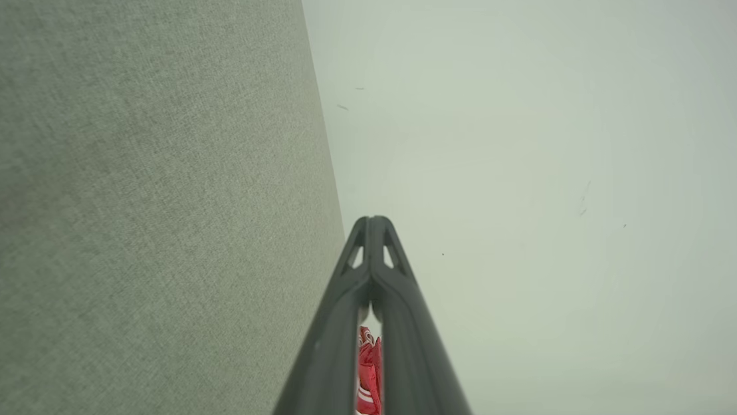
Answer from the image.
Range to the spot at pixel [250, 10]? 26.7 cm
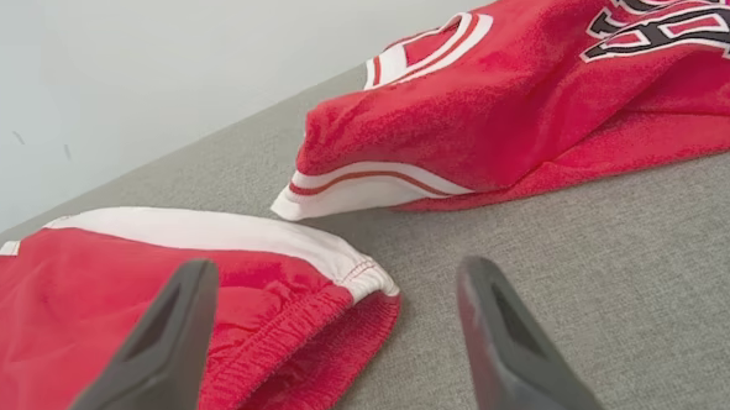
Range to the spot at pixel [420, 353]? 21.9 cm
